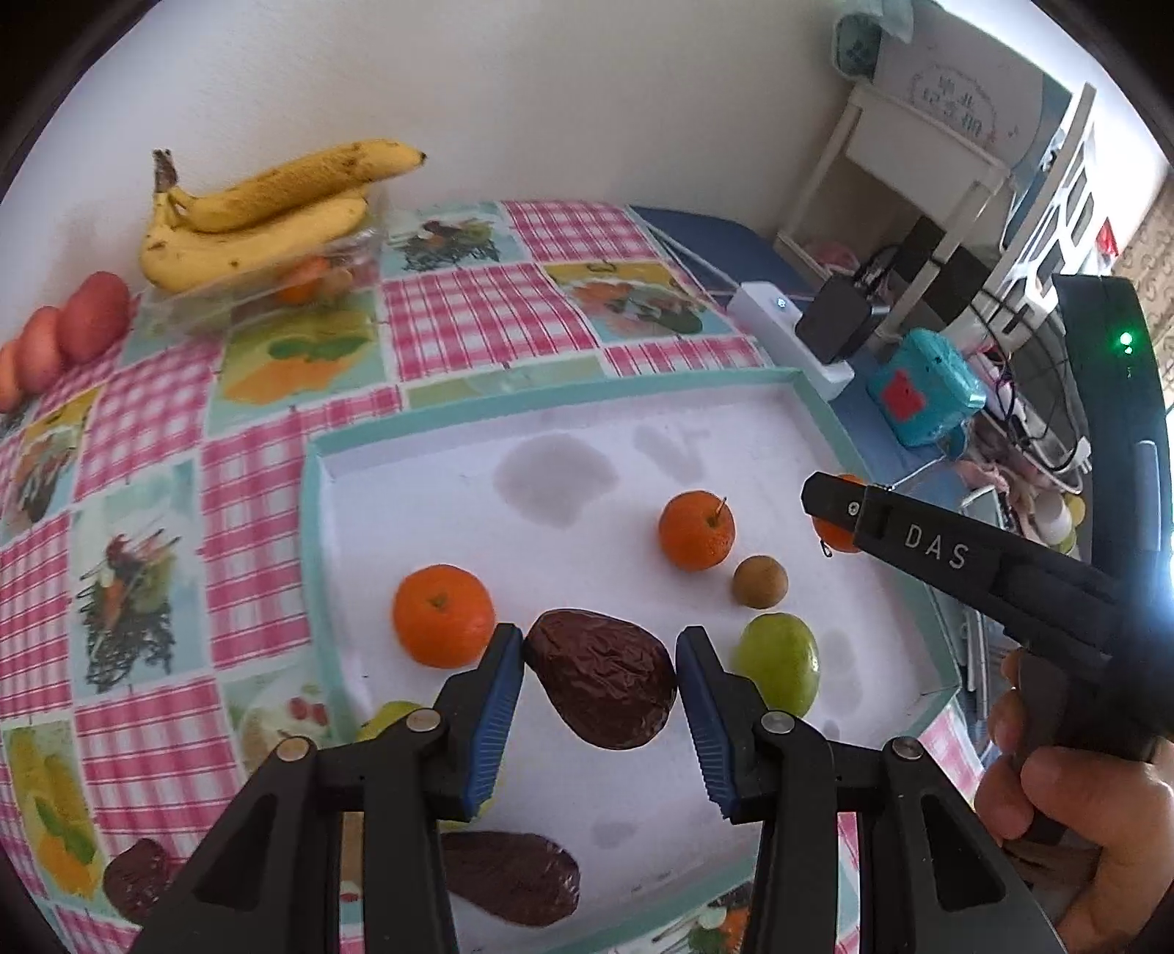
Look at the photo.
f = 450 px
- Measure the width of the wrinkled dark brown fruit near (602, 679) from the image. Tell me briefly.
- roughly 4.0cm
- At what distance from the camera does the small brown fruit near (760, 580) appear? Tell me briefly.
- The camera is 19.9cm from the small brown fruit near (760, 580).
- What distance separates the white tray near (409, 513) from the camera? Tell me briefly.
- About 19.6cm.
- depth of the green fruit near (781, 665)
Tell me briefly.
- Maybe 17.0cm.
